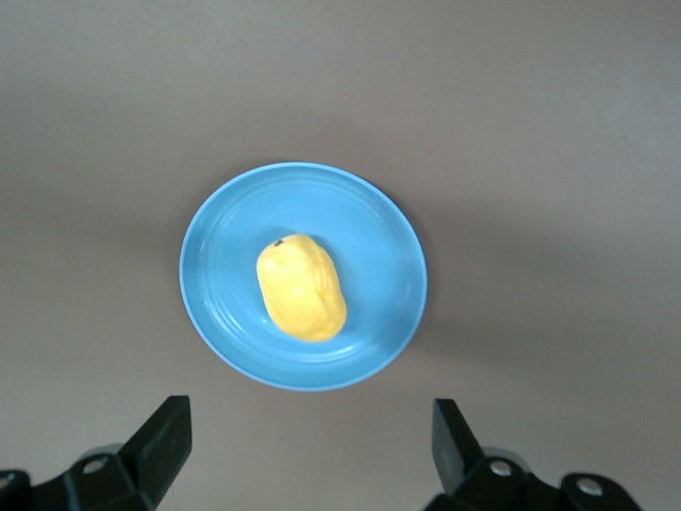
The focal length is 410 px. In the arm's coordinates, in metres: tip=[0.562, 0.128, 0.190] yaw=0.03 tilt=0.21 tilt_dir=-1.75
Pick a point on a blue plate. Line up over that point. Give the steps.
Blue plate: at (270, 202)
Spot straight below the gripper: (335, 269)
Error right in the image: about -0.052 m
Error up in the image: about 0.047 m
Image right, in the arm's axes = (cos(yaw), sin(yaw)) = (cos(0.03), sin(0.03)) = (1.000, 0.030)
Image up, in the arm's axes = (-sin(yaw), cos(yaw)) = (-0.030, 1.000)
Move = error right * image right + error up * image up = -0.052 * (1.000, 0.030) + 0.047 * (-0.030, 1.000) = (-0.053, 0.045) m
Goal = tip + move = (0.562, 0.128) + (-0.053, 0.045) = (0.509, 0.173) m
Length of the move = sqrt((-0.053)^2 + 0.045^2) = 0.070 m
Lined up before moving (within 0.02 m)? 0.070 >= 0.02, so no
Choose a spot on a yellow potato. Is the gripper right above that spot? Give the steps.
Yellow potato: at (296, 270)
Spot straight below the gripper: (335, 269)
Error right in the image: about -0.028 m
Error up in the image: about 0.006 m
Image right, in the arm's axes = (cos(yaw), sin(yaw)) = (cos(0.03), sin(0.03)) = (1.000, 0.030)
Image up, in the arm's axes = (-sin(yaw), cos(yaw)) = (-0.030, 1.000)
Move = error right * image right + error up * image up = -0.028 * (1.000, 0.030) + 0.006 * (-0.030, 1.000) = (-0.028, 0.005) m
Goal = tip + move = (0.562, 0.128) + (-0.028, 0.005) = (0.534, 0.133) m
Length of the move = sqrt((-0.028)^2 + 0.005^2) = 0.028 m
Lined up (within 0.02 m)? 0.028 >= 0.02, so no
